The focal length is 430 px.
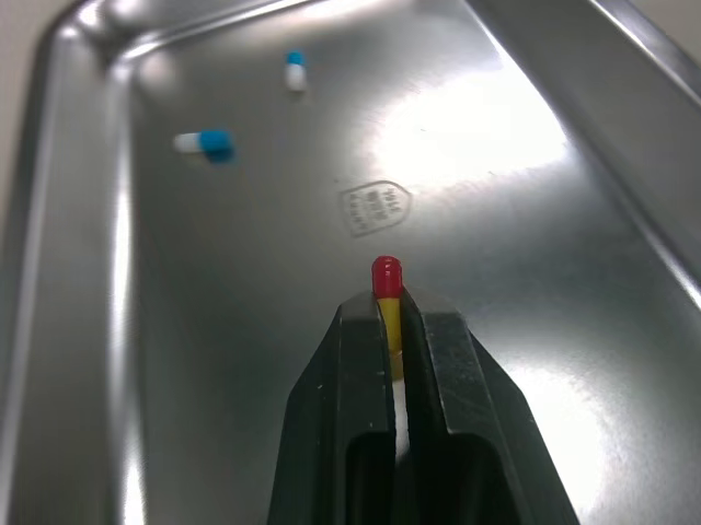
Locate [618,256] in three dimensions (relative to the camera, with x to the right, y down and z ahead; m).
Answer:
(0.072, -0.002, 0.116)

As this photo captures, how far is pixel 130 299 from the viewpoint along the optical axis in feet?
0.43

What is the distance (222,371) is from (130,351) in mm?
30

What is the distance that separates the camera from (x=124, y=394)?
11.7 cm

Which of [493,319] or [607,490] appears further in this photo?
[493,319]

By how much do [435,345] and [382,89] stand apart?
4.73 inches

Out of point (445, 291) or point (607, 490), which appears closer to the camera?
point (607, 490)

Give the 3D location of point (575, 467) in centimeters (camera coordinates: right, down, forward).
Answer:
(4.9, 4.5, 9.4)

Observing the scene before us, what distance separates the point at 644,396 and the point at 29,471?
14.1 cm

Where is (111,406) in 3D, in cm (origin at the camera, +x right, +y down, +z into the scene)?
(-6.5, 3.8, 11.5)

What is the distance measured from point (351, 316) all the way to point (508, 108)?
0.349 feet

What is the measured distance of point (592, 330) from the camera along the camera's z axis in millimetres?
108

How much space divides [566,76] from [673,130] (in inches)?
1.63

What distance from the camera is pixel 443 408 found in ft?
0.20

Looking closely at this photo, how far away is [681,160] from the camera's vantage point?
11.7cm

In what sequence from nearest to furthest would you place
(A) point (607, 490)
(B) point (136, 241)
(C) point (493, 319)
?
(A) point (607, 490), (C) point (493, 319), (B) point (136, 241)

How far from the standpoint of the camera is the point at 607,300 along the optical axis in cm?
11.1

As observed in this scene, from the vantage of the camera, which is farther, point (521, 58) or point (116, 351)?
point (521, 58)

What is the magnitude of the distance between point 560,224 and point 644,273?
25mm

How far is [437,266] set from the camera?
12.2 cm

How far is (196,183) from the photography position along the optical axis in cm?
15.2

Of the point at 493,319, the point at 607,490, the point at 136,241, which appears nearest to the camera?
the point at 607,490

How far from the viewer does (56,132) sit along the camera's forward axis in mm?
151
